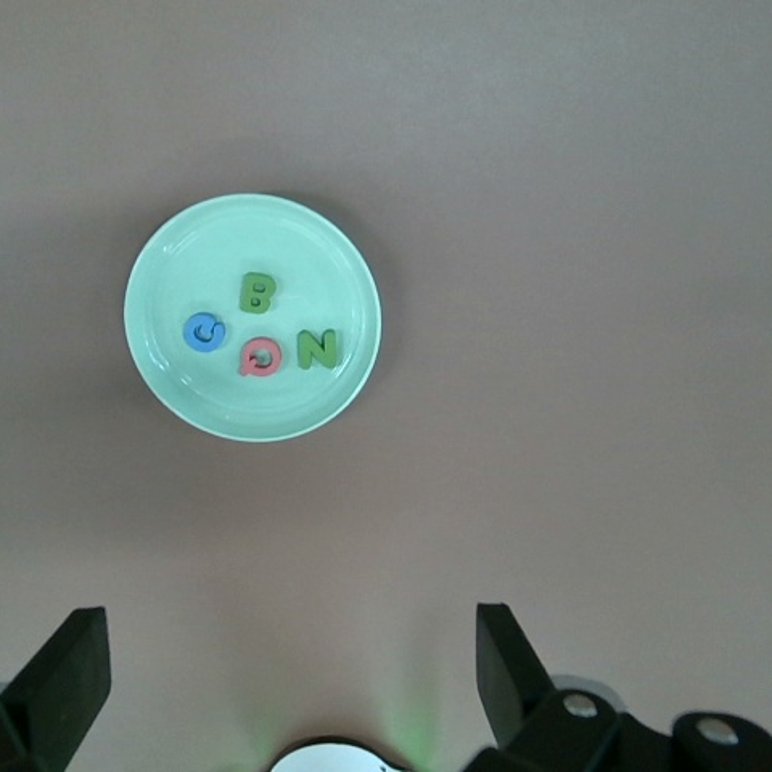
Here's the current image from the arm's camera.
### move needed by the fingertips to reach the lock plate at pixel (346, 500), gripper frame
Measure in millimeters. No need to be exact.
I don't see any lock plate in this image.

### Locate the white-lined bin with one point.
I can't spot any white-lined bin.

